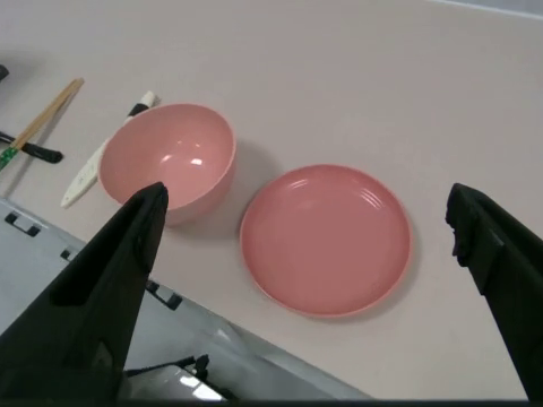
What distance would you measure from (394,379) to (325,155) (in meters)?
0.25

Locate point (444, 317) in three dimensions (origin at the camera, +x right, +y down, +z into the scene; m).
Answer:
(0.157, 0.104, 0.329)

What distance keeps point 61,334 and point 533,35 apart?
2.122 feet

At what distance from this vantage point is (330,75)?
1.686ft

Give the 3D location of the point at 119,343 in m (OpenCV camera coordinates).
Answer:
(-0.035, 0.033, 0.086)

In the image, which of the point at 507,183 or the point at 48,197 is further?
the point at 48,197

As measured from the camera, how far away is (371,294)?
0.34 metres

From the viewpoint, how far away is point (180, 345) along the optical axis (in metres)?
1.11

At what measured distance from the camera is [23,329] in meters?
0.07

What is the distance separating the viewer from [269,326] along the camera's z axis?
1.143 feet

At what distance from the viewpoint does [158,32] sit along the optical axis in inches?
24.75

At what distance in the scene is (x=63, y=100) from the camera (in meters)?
0.56

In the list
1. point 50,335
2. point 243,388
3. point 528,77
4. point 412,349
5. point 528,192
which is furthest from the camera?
point 243,388

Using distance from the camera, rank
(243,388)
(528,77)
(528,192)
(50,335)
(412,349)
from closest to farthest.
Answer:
(50,335) → (412,349) → (528,192) → (528,77) → (243,388)

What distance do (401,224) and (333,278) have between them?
8.7 centimetres

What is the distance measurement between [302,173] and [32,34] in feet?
2.01

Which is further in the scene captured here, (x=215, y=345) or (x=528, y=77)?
(x=215, y=345)

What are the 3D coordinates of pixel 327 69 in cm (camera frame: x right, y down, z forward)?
(7.9, -19.0, 52.1)

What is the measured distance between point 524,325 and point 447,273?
0.29 meters

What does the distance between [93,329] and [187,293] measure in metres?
0.32

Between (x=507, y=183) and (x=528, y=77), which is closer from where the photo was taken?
(x=507, y=183)

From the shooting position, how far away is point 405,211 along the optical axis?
1.194 ft

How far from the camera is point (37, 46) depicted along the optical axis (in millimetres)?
661
